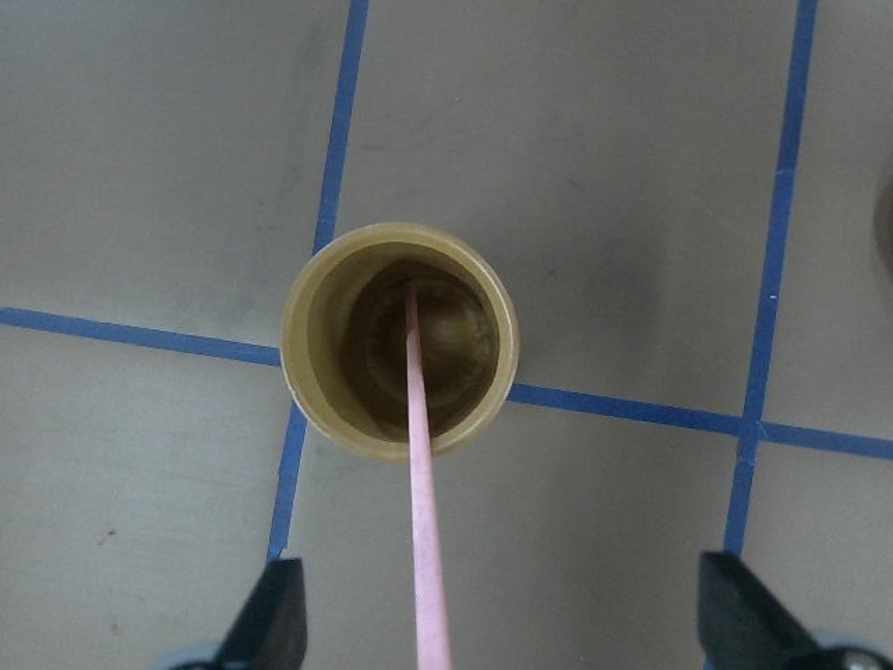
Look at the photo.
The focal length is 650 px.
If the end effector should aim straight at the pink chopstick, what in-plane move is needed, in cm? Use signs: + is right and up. [-1.6, -1.1]
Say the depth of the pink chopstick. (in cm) 15.3
